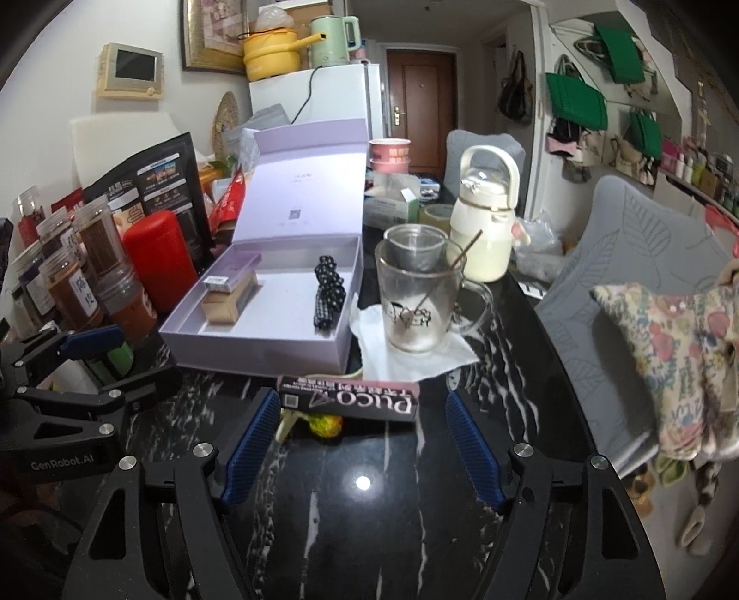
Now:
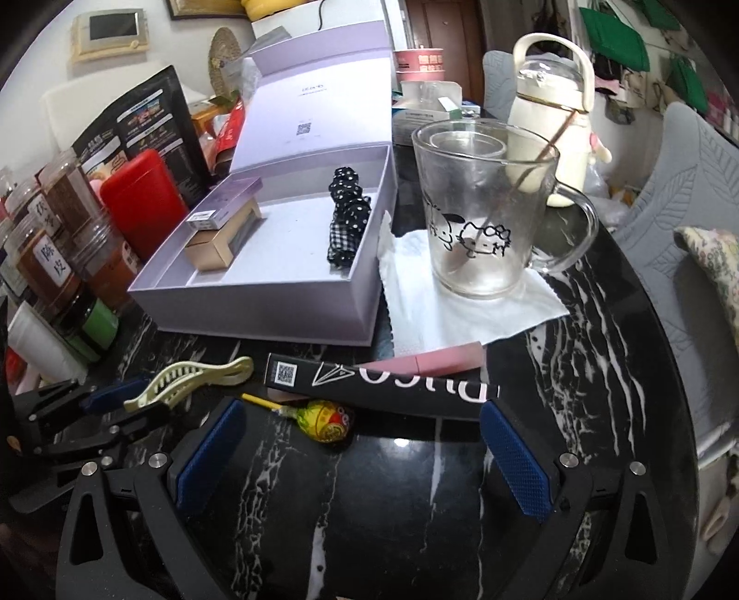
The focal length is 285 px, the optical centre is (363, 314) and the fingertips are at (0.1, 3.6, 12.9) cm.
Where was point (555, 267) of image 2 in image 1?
[470, 330]
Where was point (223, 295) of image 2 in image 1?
[235, 344]
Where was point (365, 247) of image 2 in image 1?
[342, 320]
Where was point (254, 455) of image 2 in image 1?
[267, 450]
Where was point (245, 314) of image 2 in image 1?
[253, 359]
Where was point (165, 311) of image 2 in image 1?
[186, 351]
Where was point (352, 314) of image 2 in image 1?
[333, 361]
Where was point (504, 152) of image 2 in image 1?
[443, 244]
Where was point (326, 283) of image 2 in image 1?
[314, 341]
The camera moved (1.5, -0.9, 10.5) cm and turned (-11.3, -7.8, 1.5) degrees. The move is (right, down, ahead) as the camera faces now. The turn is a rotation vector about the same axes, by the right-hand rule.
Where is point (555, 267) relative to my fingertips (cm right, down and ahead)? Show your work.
Match in image 1: (470, 330)
Lens distortion: too large to triangulate
Depth by eye ≈ 15.6 cm
Right of the camera ≈ 12.8 cm
Down from the camera ≈ -3.2 cm
From the fingertips = (right, down, depth) − fingertips = (12.8, -3.2, 15.6) − (0.1, 3.6, 12.9) = (12.7, -6.8, 2.7) cm
Is that point where the fingertips would close? no
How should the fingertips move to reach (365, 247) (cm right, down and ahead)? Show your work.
Match in image 1: (342, 320)
Lens distortion: small
Without the rotation = (342, 320) rotated by (11.3, 7.8, -1.5) degrees = (380, 263)
Shift in y = 263 − 247 = 16 px
Pixels from centre = 263 − 314 = -51 px
Depth = (focal length × move down − pixels from centre × move ahead) ÷ shift = (285 × (-0.9) − (-51) × 10.5) ÷ 16 = (-256.5 − (-535.5)) ÷ 16 = 279 ÷ 16 = 17.4 cm
Right of the camera = (x − centre x) × depth ÷ focal length = (365 − 363) × 17.4 ÷ 285 = 0.1 cm
Down from the camera = (y − centre y) × depth ÷ focal length = (247 − 314) × 17.4 ÷ 285 = -4.1 cm
From the fingertips = (right, down, depth) − fingertips = (0.1, -4.1, 17.4) − (0.1, 3.6, 12.9) = (0.0, -7.7, 4.5) cm
Is that point where the fingertips would close? no
